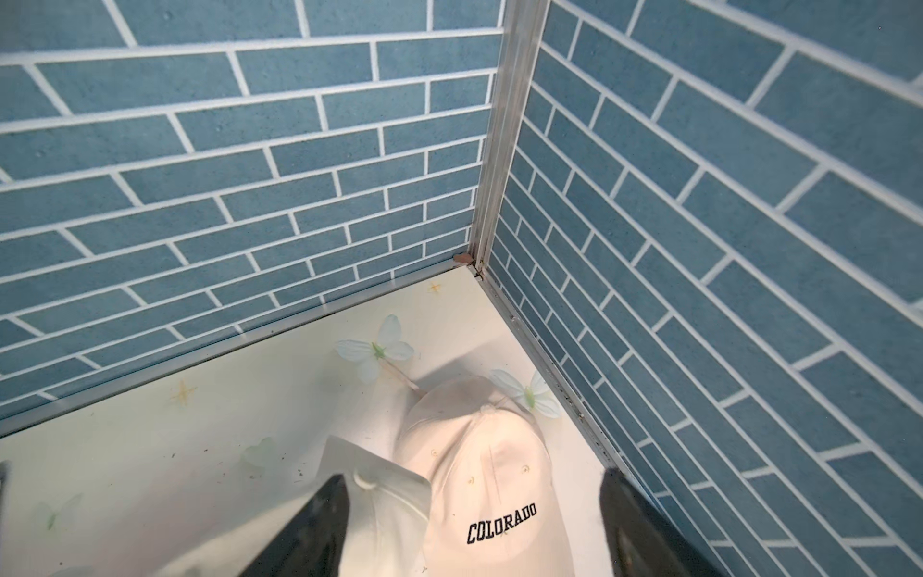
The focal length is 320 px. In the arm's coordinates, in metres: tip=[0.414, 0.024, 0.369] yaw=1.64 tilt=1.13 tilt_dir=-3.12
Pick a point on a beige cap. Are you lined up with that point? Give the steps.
Beige cap: at (469, 441)
Spot straight below the gripper: (434, 548)
Error right in the picture ≈ 0.032 m
Error up in the picture ≈ 0.088 m
Picture right, in the arm's axes = (cos(yaw), sin(yaw)) = (cos(1.64), sin(1.64)) = (-0.069, 0.998)
Picture up, in the arm's axes = (-sin(yaw), cos(yaw)) = (-0.998, -0.069)
Move = error right × picture right + error up × picture up = 0.032 × (-0.069, 0.998) + 0.088 × (-0.998, -0.069) = (-0.090, 0.026) m
Target = tip + move = (0.414, 0.024) + (-0.090, 0.026) = (0.324, 0.050) m
Length of the move = √((-0.090)² + 0.026²) = 0.094 m
Lined up (within 0.02 m)? 0.094 ≥ 0.02, so no
